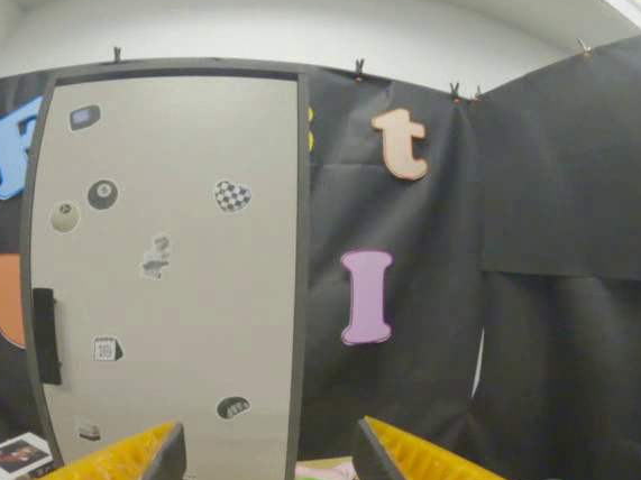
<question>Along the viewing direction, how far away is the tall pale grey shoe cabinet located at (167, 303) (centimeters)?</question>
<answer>That's 42.2 centimeters.</answer>
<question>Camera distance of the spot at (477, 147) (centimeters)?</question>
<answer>Close to 123.2 centimeters.</answer>
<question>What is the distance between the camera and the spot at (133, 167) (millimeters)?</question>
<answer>Somewhere near 422 millimeters.</answer>
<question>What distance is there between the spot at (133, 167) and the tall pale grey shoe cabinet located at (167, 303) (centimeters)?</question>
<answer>About 20.7 centimeters apart.</answer>
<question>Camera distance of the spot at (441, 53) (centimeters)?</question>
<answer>128.6 centimeters or so.</answer>
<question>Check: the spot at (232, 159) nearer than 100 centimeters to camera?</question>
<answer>yes</answer>
